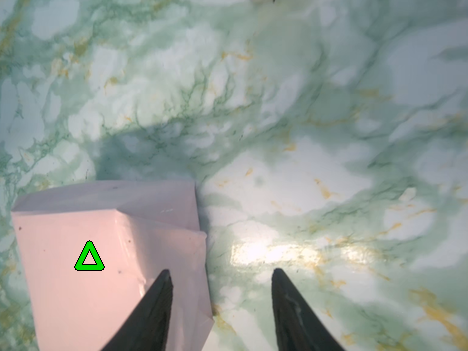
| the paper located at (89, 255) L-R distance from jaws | 8.5cm left |
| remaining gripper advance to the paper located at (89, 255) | 3.2cm |
